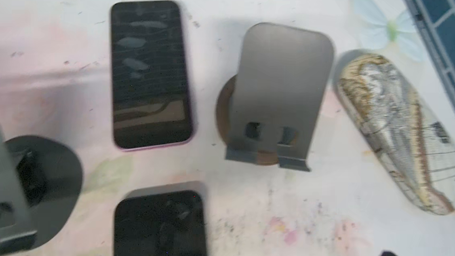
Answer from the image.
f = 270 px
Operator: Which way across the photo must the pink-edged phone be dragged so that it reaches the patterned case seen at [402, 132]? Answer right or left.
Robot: Right
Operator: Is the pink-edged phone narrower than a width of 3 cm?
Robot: No
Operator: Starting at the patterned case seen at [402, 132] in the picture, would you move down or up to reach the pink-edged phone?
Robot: Up
